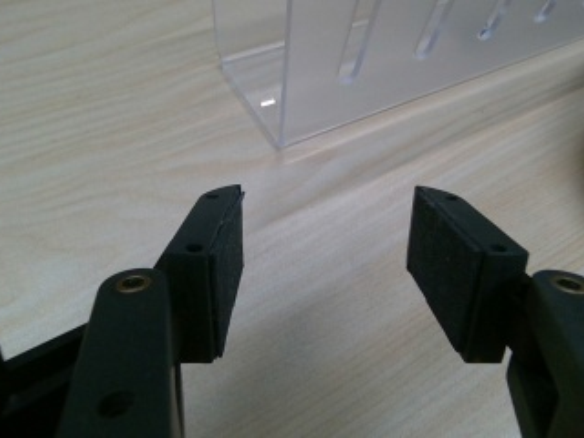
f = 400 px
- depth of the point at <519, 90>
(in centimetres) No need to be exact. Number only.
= 20
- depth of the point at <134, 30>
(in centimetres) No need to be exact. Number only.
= 21
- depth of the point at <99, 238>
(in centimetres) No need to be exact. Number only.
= 14
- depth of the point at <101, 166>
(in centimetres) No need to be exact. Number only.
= 16
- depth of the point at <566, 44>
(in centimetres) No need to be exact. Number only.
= 23
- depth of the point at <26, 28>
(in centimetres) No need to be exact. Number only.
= 20
